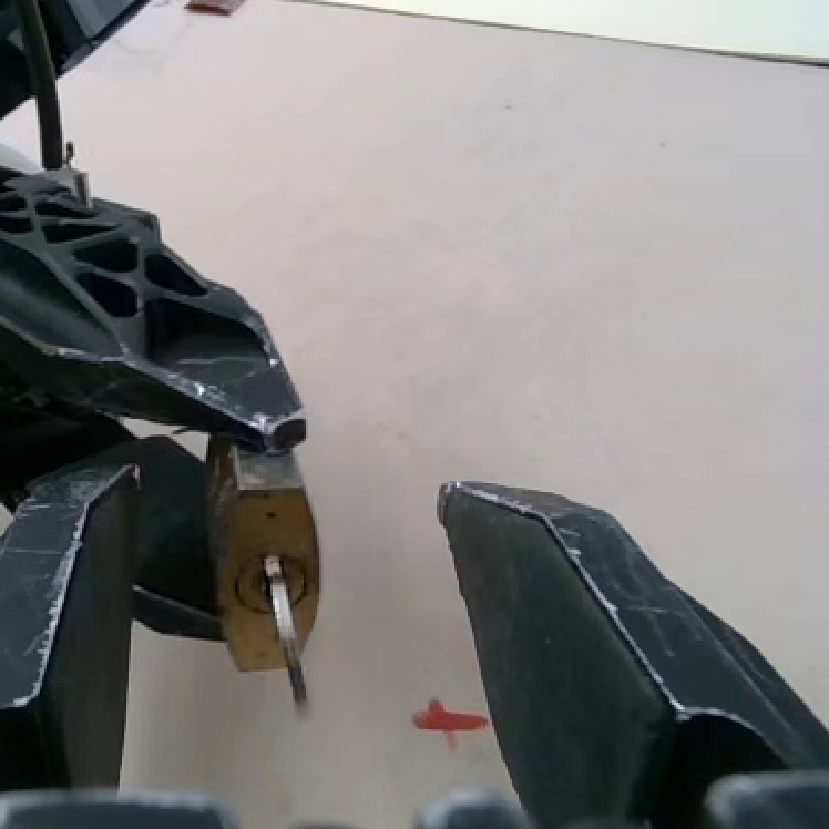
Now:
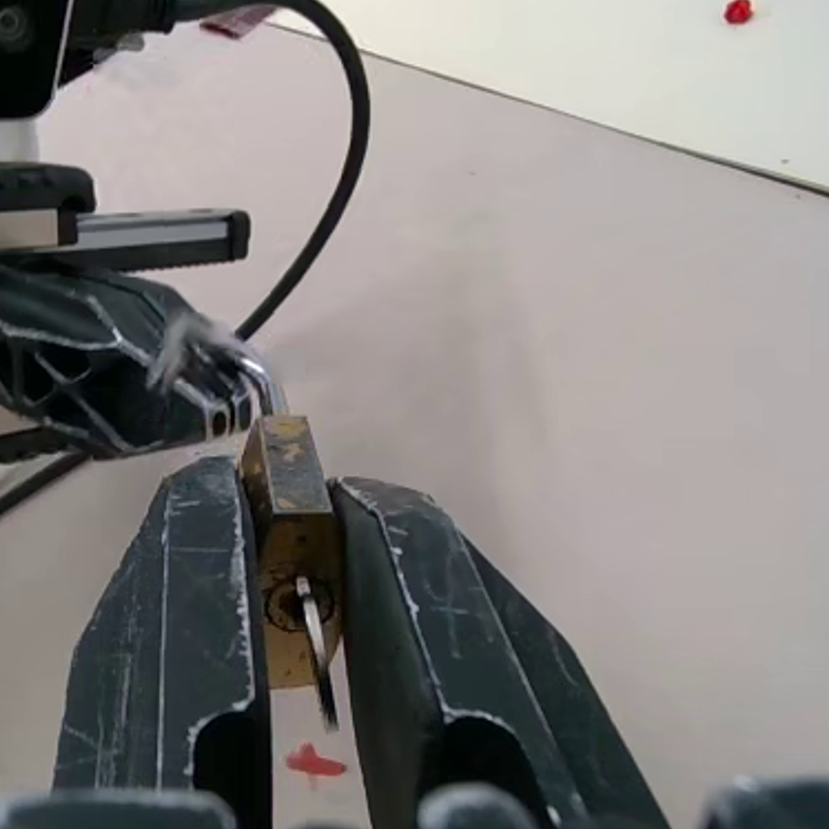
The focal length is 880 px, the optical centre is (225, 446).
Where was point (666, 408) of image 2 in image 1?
[779, 306]
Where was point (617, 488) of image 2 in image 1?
[742, 393]
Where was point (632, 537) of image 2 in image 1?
[772, 440]
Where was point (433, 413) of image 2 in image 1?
[515, 344]
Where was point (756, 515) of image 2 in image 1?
out of view
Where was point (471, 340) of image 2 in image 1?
[541, 267]
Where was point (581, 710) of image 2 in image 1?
on the gripper
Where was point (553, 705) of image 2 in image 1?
on the gripper
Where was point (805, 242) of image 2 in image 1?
out of view
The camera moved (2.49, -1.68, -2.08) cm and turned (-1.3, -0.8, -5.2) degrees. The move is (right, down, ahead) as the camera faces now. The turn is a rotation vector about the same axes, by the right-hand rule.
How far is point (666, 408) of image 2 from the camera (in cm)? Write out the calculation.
Same point in image 1: (779, 306)
Lens distortion: small
Without the rotation = (779, 306) rotated by (1.3, 0.8, 5.2) degrees = (810, 336)
Shift in x = 810 - 666 = 144 px
Pixels from centre = 810 - 225 = 585 px
Depth = (focal length * move right - pixels from centre * move ahead) / shift = (880 * 2.49 - 585 * (-2.08)) / 144 = (2191.2 - (-1216.8)) / 144 = 3408 / 144 = 23.7 cm
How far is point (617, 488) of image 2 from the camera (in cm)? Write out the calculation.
Same point in image 1: (742, 393)
Lens distortion: small
Without the rotation = (742, 393) rotated by (1.3, 0.8, 5.2) degrees = (763, 421)
Shift in x = 763 - 617 = 146 px
Pixels from centre = 763 - 225 = 538 px
Depth = (focal length * move right - pixels from centre * move ahead) / shift = (880 * 2.49 - 538 * (-2.08)) / 146 = (2191.2 - (-1119.04)) / 146 = 3310.24 / 146 = 22.7 cm
